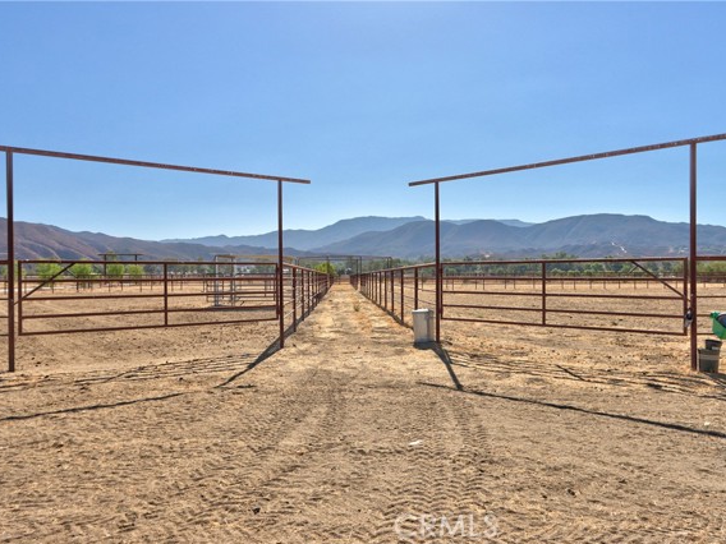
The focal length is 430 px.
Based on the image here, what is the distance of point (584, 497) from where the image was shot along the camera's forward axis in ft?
9.01

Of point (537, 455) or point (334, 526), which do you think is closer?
point (334, 526)

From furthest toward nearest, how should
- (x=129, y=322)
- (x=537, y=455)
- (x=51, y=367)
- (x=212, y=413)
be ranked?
(x=129, y=322) → (x=51, y=367) → (x=212, y=413) → (x=537, y=455)

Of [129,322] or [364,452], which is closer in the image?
[364,452]

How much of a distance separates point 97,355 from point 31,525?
6030 millimetres

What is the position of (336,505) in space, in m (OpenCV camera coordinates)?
(-0.16, 1.47, 2.68)

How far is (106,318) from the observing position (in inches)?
513

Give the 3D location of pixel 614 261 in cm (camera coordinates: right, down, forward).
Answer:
(397, -16, 674)

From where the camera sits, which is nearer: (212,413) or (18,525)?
(18,525)

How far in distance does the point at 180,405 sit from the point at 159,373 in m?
1.85

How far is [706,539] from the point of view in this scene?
7.61 feet

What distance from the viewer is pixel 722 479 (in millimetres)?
2973

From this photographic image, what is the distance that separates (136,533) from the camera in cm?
241

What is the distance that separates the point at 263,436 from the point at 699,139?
6.83 meters

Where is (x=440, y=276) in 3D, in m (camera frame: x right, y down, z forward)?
(1.54, 0.10, 8.51)

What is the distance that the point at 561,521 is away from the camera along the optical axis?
98.0 inches

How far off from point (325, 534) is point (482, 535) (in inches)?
34.5

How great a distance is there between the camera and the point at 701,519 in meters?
2.51

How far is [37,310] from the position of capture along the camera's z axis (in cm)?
1699

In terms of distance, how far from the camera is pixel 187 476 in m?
3.05

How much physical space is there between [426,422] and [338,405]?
1.05m

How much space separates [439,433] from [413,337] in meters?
5.44

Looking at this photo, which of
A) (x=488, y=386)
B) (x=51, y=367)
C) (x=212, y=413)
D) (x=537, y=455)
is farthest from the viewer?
(x=51, y=367)
